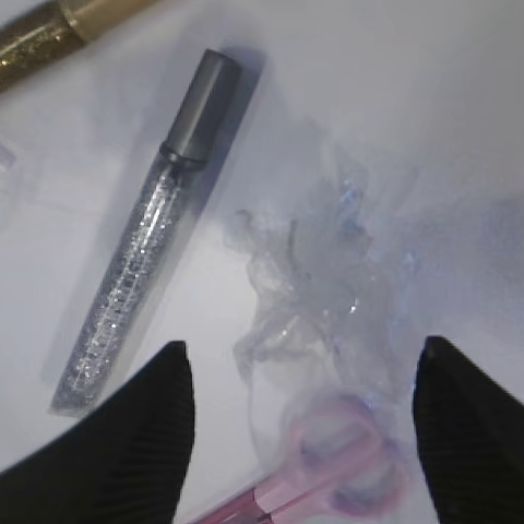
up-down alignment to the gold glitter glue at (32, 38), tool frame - Up 0.063 m
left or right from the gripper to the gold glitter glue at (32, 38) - Left
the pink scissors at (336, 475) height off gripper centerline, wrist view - Down 0.087 m
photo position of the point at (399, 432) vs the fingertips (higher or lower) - Lower
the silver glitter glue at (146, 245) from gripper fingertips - 0.068 m
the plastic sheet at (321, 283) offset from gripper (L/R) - Right 0.008 m
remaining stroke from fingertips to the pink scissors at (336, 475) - 0.045 m
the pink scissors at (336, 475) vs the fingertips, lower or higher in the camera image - Lower
